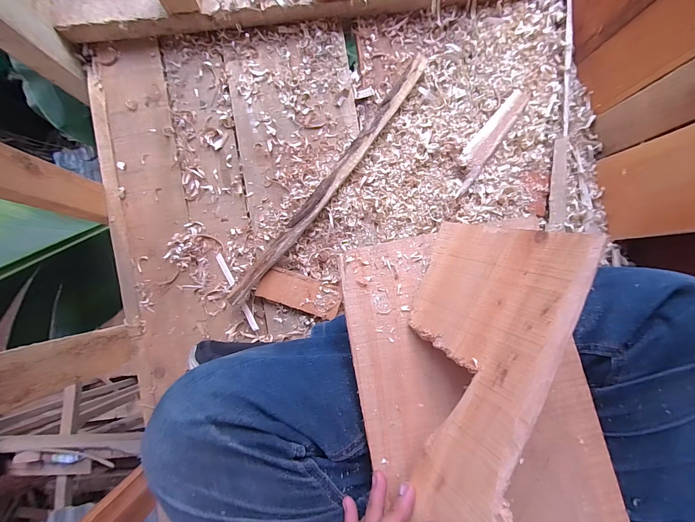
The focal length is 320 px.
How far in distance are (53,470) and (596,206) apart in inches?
79.78

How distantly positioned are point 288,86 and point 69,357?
0.435 m

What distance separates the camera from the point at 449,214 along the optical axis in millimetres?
472

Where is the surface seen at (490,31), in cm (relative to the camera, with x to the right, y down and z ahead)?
(21.2, -33.9, 47.9)

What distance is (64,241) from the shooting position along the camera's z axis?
73.5cm

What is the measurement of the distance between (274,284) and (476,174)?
1.083 feet

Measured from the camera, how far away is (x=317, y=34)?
1.528ft

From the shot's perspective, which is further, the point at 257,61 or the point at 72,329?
the point at 72,329

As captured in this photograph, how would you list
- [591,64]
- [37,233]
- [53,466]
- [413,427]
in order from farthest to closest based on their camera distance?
[53,466]
[37,233]
[591,64]
[413,427]

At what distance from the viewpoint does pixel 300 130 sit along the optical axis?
0.469 metres

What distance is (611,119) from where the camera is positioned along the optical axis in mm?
442

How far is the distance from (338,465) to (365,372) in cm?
7.9

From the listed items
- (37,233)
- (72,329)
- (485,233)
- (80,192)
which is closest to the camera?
(485,233)

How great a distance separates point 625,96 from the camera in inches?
16.45

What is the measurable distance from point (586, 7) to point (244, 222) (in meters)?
0.565

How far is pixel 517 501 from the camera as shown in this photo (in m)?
0.270

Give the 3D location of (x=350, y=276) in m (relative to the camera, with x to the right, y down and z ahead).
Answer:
(0.003, 0.014, 0.304)

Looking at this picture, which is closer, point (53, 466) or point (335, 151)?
point (335, 151)

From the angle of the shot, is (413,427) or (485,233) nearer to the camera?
(485,233)

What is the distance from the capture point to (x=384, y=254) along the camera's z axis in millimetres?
307

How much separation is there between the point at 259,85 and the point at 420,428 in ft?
1.565

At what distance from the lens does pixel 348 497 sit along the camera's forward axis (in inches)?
10.54

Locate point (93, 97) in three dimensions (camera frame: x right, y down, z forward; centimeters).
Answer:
(-35.0, -22.4, 44.5)
